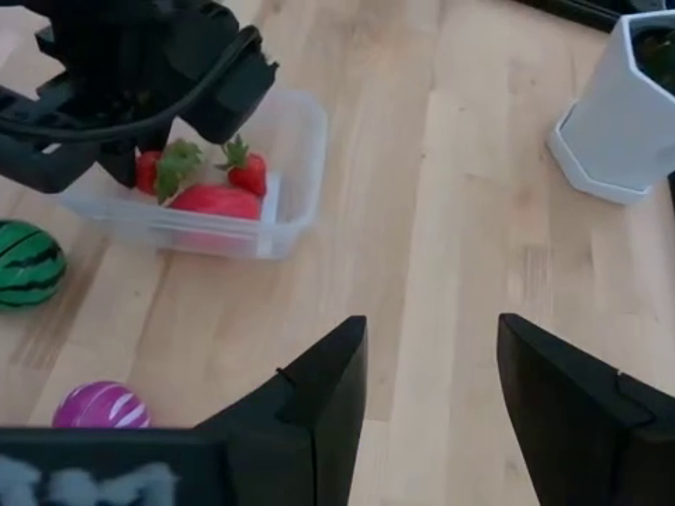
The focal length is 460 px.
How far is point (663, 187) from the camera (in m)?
0.521
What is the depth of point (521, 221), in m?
0.451
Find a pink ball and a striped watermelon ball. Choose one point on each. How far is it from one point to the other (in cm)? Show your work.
Pink ball: pixel (101, 406), depth ≈ 25.9 cm
Striped watermelon ball: pixel (2, 264), depth ≈ 26.8 cm
Gap in the image plane ≈ 10.4 cm
Depth gap = 26.8 − 25.9 = 0.9 cm
Total distance = √(gap in the image plane² + depth gap²) = √(10.4² + 0.9²) = 10.4 cm
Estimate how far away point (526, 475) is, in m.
0.348
